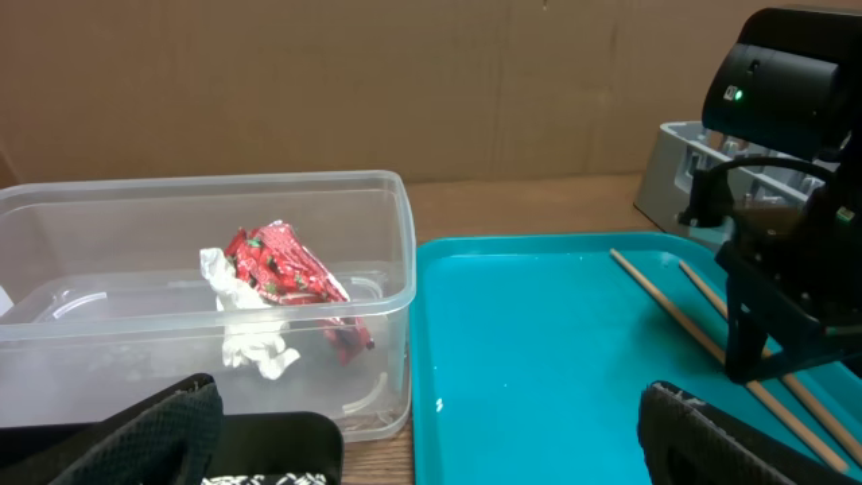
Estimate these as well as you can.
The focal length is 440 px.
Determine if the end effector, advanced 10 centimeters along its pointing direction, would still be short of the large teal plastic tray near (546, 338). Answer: yes
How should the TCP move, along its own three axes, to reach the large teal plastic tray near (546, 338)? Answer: right 3.5 inches, down 5.7 inches and forward 8.1 inches
